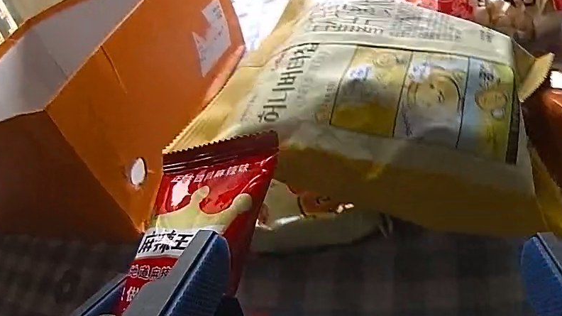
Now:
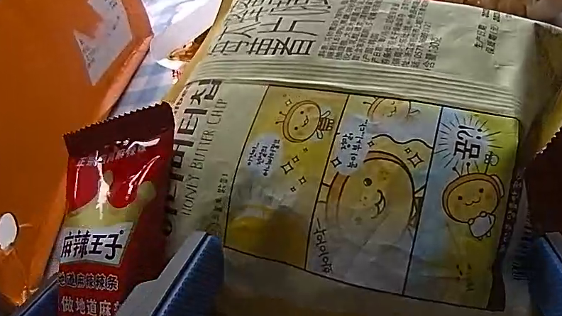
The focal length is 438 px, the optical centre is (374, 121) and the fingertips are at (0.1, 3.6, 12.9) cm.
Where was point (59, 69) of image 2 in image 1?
[182, 59]
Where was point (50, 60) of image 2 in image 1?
[176, 51]
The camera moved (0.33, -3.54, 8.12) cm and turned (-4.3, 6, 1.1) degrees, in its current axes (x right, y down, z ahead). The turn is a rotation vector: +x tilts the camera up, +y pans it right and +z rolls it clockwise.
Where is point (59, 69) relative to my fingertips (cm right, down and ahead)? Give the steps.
In image 1: (182, 59)
Lens distortion: too large to triangulate
Depth by eye ≈ 19.9 cm
Right of the camera ≈ -17.7 cm
Down from the camera ≈ -2.9 cm
Offset = (right, down, depth) - fingertips = (-17.7, -2.9, 19.9) - (0.1, 3.6, 12.9) = (-17.8, -6.5, 7.0) cm
Between the fingers? no
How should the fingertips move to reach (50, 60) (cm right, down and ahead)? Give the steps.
In image 1: (176, 51)
Lens distortion: too large to triangulate
Depth by eye ≈ 19.1 cm
Right of the camera ≈ -17.8 cm
Down from the camera ≈ -3.3 cm
Offset = (right, down, depth) - fingertips = (-17.8, -3.3, 19.1) - (0.1, 3.6, 12.9) = (-17.9, -6.9, 6.2) cm
Between the fingers? no
